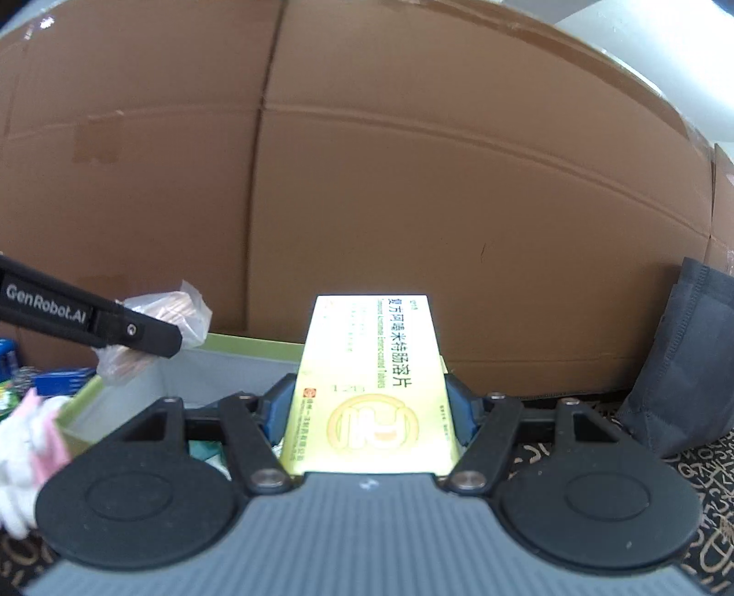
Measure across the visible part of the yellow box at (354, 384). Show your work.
Physical span ≈ 5.4 cm
Endpoints: (296, 384), (445, 385)
Apparent span = √((445 − 296)² + (385 − 384)²) = 149 px
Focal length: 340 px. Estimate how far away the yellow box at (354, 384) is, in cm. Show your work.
Distance = focal length × physical span ÷ apparent span = 340 × 5.4 ÷ 149 = 12.3 cm
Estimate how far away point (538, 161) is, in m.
0.28
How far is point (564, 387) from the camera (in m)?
0.37
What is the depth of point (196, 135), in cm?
24.4
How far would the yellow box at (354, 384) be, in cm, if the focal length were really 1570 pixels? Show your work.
Distance = focal length × physical span ÷ apparent span = 1570 × 5.4 ÷ 149 = 56.9 cm
